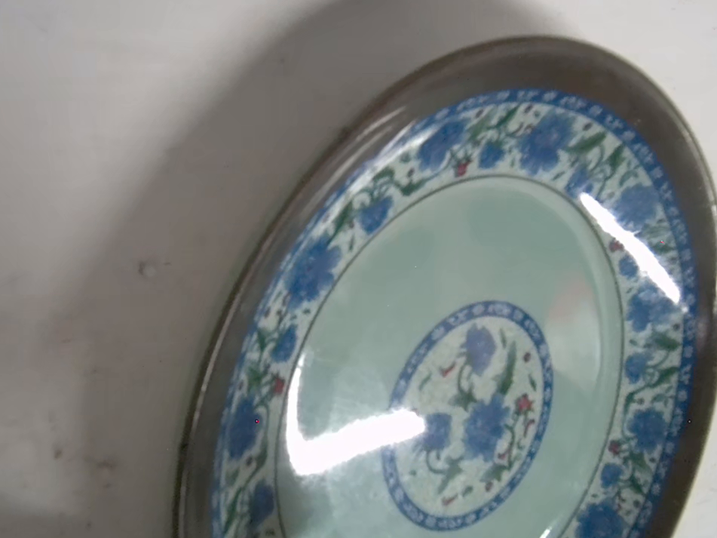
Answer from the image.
> Depth estimate for the teal-patterned plate at [466, 392], please. (Unit: mm)
Approximately 128 mm
> Find the depth of the spot at pixel [185, 10]. (Unit: mm)
Approximately 78 mm
> Is the spot at pixel [665, 374] at a shallower depth than the spot at pixel [136, 219]?
No
> camera to the spot at pixel [31, 441] distance pls
(Unit: mm)
Approximately 73 mm
> How far back from the lens is the spot at pixel [29, 319]? (Unit: mm)
Approximately 71 mm
